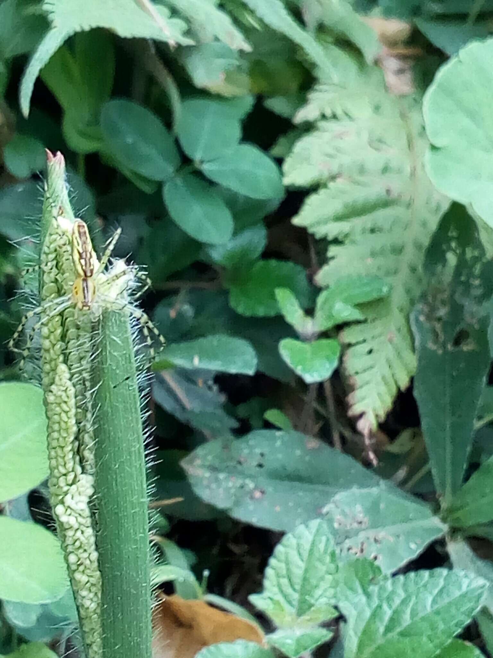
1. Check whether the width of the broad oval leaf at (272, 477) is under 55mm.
Yes
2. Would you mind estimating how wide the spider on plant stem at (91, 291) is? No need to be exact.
22mm
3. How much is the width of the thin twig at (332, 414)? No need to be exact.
2mm
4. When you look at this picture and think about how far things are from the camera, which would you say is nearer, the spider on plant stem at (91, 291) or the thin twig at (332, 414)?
The spider on plant stem
